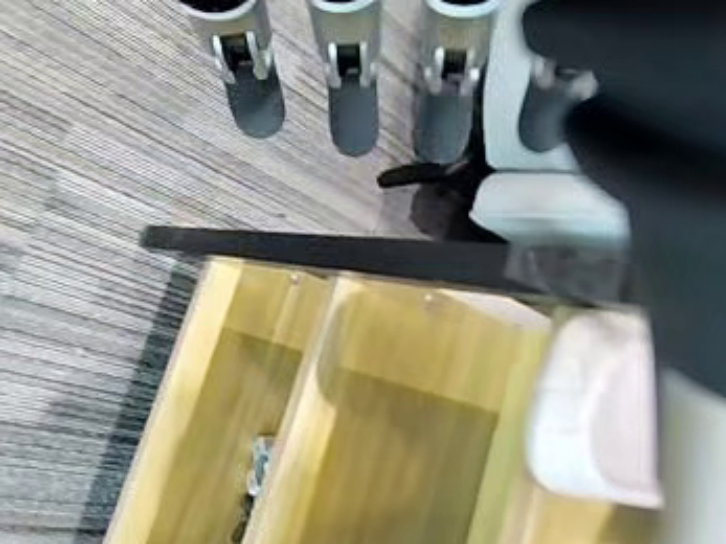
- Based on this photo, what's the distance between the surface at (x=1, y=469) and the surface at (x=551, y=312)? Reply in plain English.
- Straight-line distance, the surface at (x=1, y=469) to the surface at (x=551, y=312): 52.4 cm.
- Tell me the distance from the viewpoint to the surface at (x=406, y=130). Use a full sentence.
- The surface at (x=406, y=130) has a depth from the camera of 85.0 cm.
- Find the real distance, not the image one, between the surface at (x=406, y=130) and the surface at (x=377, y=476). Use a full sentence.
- Going straight from the surface at (x=406, y=130) to the surface at (x=377, y=476) covers 50.3 cm.
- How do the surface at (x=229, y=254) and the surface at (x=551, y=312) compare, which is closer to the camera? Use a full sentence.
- For the surface at (x=229, y=254) versus the surface at (x=551, y=312), closer to the camera is the surface at (x=551, y=312).
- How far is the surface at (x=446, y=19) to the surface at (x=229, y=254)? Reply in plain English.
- Straight-line distance, the surface at (x=446, y=19) to the surface at (x=229, y=254): 41.5 cm.
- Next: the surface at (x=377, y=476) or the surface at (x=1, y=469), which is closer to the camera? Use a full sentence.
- Between the surface at (x=377, y=476) and the surface at (x=1, y=469), the lens is nearest to the surface at (x=377, y=476).
